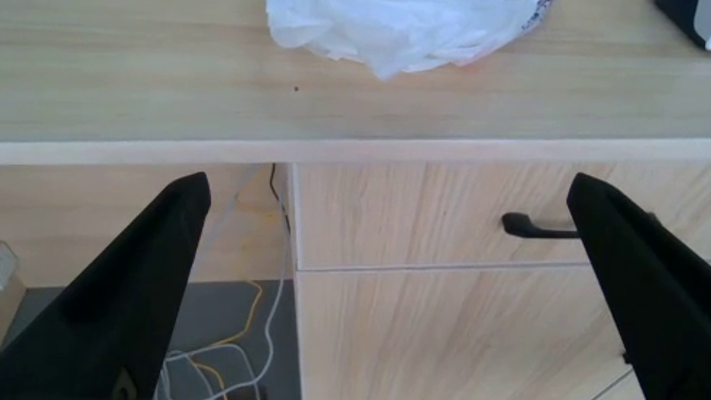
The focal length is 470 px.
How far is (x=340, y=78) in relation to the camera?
339 mm

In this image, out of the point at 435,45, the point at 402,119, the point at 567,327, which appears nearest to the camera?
the point at 435,45

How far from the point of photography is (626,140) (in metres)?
0.311

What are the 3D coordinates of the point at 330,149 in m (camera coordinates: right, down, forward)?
(-0.016, -0.031, 0.294)

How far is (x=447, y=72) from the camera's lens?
0.350 m

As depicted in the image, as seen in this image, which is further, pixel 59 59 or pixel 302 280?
pixel 302 280

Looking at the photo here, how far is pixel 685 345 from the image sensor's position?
8.3 cm

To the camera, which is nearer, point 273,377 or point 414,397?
point 414,397

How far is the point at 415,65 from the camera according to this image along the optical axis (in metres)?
0.340

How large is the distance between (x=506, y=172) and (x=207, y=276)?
1.049 metres

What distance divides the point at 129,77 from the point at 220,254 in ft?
2.872

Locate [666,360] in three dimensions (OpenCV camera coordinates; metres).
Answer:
(0.059, 0.030, 0.088)

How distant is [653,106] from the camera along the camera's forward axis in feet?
1.107

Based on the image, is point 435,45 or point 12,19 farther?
point 12,19

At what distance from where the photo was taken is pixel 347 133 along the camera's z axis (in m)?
0.298

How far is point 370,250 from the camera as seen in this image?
0.384m

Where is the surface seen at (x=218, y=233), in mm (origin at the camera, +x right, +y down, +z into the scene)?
(-313, 76, 1087)

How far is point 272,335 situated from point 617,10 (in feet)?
3.306

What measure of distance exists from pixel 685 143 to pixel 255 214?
33.47 inches

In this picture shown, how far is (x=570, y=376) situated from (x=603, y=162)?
16.92 inches

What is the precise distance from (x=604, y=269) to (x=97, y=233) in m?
1.171

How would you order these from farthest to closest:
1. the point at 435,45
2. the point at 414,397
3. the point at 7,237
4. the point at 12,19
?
1. the point at 7,237
2. the point at 414,397
3. the point at 12,19
4. the point at 435,45

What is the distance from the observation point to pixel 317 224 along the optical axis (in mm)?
359
